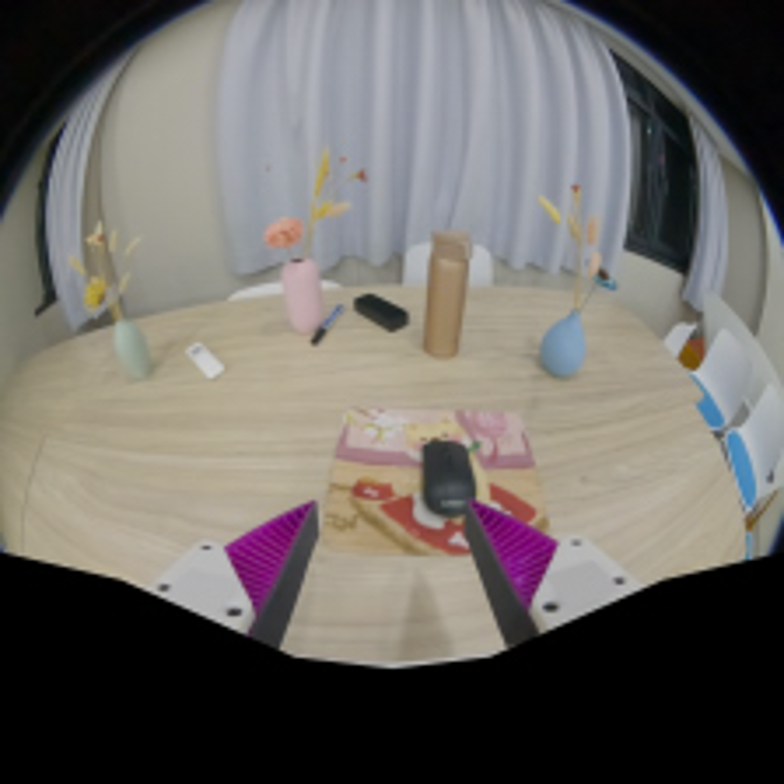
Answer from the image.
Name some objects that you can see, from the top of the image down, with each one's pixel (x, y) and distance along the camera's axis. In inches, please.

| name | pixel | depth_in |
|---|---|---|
| orange flower | [285, 232] | 16.2 |
| brown bottle | [449, 250] | 15.8 |
| white chair | [414, 274] | 40.8 |
| pink vase | [299, 278] | 19.4 |
| black rectangular case | [383, 313] | 23.2 |
| blue vase | [561, 351] | 17.8 |
| white remote control | [197, 351] | 20.6 |
| black computer mouse | [449, 484] | 12.2 |
| colorful mouse pad | [372, 502] | 12.9 |

